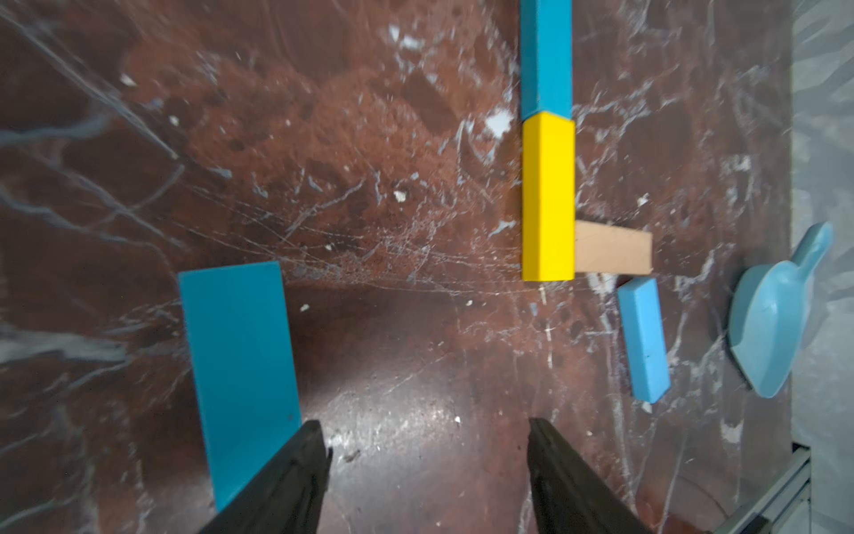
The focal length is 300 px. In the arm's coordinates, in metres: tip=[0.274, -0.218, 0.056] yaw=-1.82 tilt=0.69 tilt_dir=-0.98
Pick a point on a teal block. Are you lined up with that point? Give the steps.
Teal block: pixel (241, 361)
Spot straight below the gripper: (373, 385)
Gap right in the picture ≈ -0.052 m
Gap up in the picture ≈ 0.020 m
Picture right, in the arm's axes = (cos(yaw), sin(yaw)) = (cos(-1.82), sin(-1.82)) = (-0.247, -0.969)
Picture up, in the arm's axes = (-sin(yaw), cos(yaw)) = (0.969, -0.247)
Move = gap right × picture right + gap up × picture up = -0.052 × (-0.247, -0.969) + 0.020 × (0.969, -0.247) = (0.032, 0.045) m
Target = tip + move = (0.274, -0.218) + (0.032, 0.045) = (0.306, -0.173) m
Distance to move = √(0.032² + 0.045²) = 0.055 m
Lined up (within 0.02 m)? 0.055 ≥ 0.02, so no
